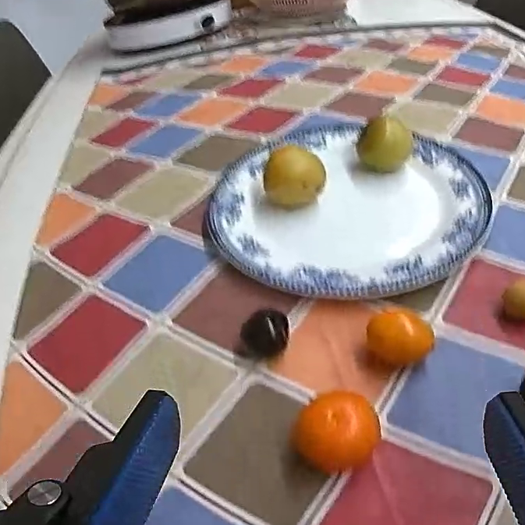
When the blue-and-white plate at pixel (395, 232) is dragged toward the photo's centre, which side of it leads, right or left?
Answer:
Left.
If the screen darkens row by row starting at the bottom, which of the dark fruit at pixel (265, 335) or the small orange at pixel (338, 426) goes dark first?
Answer:
The small orange.
